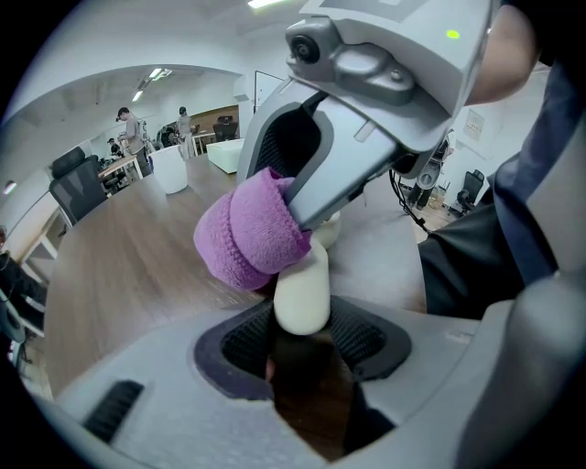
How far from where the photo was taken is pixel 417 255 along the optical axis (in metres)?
0.158

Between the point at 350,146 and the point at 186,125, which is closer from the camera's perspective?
the point at 350,146

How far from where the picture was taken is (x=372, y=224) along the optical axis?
0.658 feet

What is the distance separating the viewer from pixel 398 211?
24.5 centimetres

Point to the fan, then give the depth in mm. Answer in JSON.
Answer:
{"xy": [302, 292], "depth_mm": 70}

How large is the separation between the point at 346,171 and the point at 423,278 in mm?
165

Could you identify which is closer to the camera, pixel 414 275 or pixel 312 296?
pixel 312 296

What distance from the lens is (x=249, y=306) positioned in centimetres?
6.2

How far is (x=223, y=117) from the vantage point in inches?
79.21

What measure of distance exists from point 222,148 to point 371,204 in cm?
36.9

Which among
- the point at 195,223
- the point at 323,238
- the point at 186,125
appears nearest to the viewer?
the point at 323,238

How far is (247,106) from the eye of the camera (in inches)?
100.35

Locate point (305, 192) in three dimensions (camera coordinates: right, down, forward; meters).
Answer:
(0.005, -0.026, 0.091)

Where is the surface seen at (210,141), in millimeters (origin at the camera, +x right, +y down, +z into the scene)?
(-2504, -2558, 3139)

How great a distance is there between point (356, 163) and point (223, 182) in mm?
295

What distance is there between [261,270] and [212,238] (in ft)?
0.132

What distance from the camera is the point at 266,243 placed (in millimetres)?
83

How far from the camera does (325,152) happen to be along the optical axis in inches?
3.14
